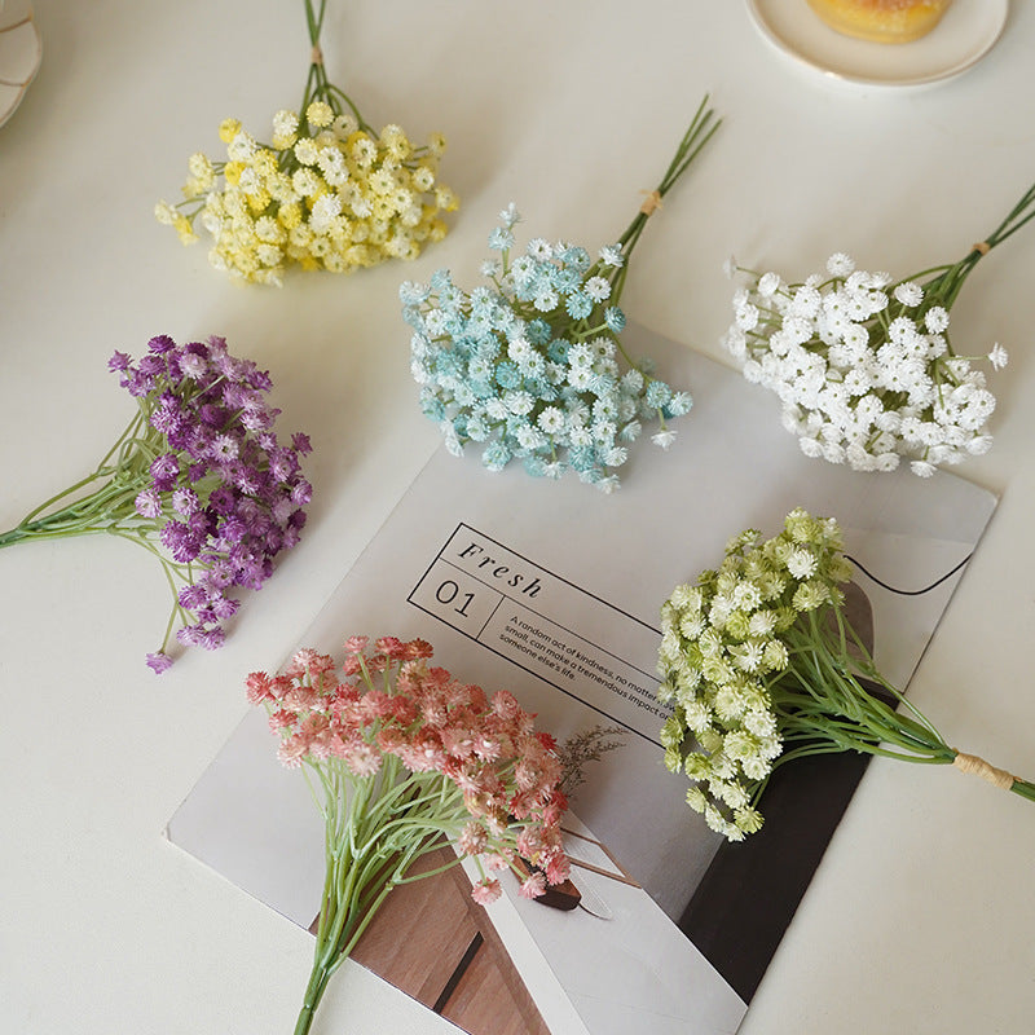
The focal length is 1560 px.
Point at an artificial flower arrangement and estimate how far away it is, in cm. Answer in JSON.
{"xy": [544, 351], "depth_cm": 67.5}
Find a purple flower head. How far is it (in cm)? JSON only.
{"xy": [210, 475], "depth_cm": 67.4}
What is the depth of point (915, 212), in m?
0.769
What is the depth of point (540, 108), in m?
0.802
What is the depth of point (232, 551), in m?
0.660
